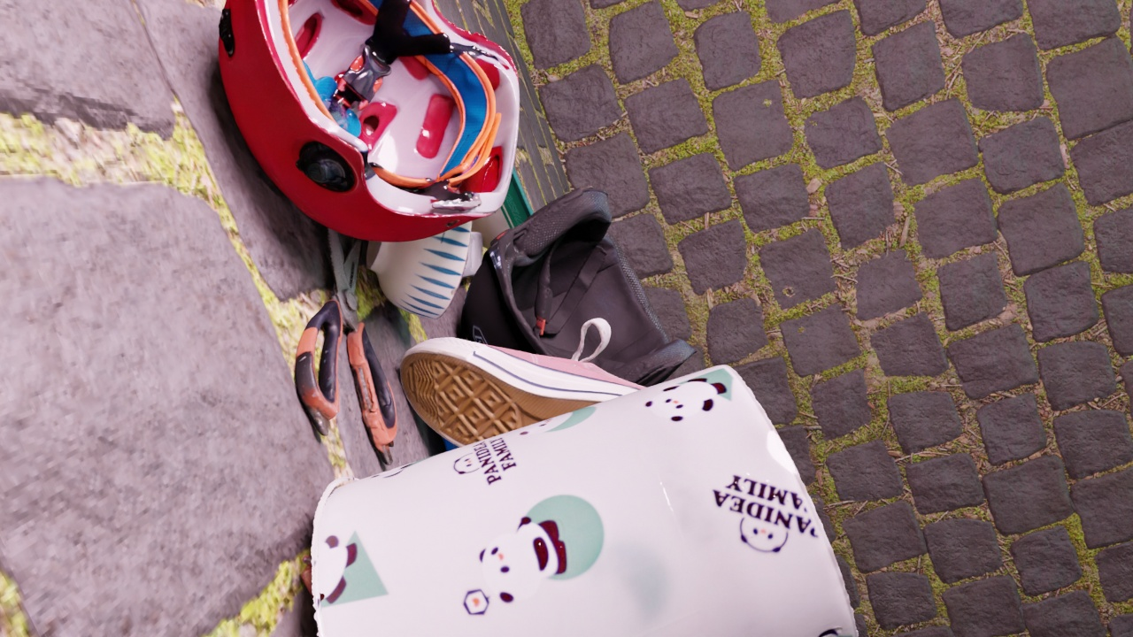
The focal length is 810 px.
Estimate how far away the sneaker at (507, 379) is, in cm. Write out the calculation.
Opposite edges: (408, 401), (611, 337)
True size across the line of sight ≈ 17.3 cm
Size in the image = sqrt((611 - 408)^2 + (401 - 337)^2) = 213 px
Distance from the camera = focal length * true size / size in the image = 810 * 17.3 / 213 = 65.8 cm
